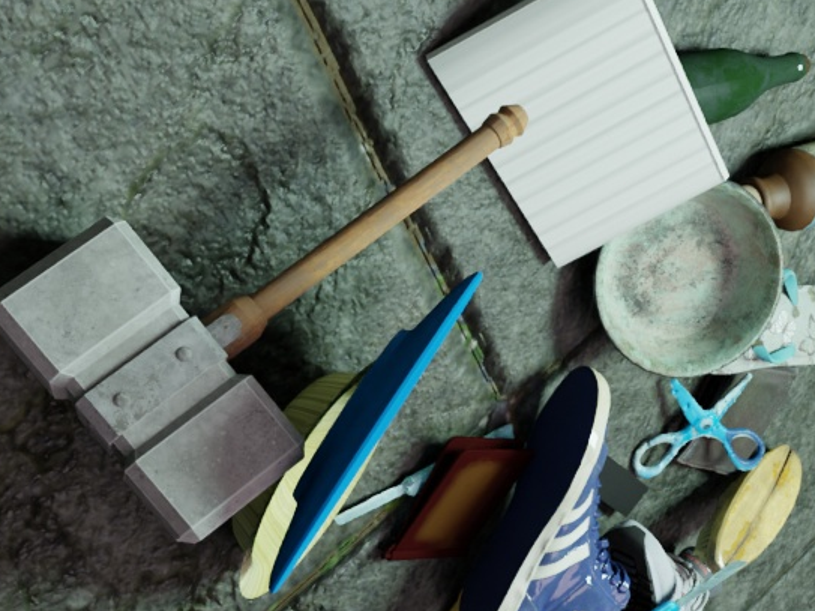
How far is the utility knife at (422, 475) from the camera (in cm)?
104.4
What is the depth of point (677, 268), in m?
1.056
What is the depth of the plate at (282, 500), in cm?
90.5
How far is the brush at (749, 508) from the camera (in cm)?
129.7
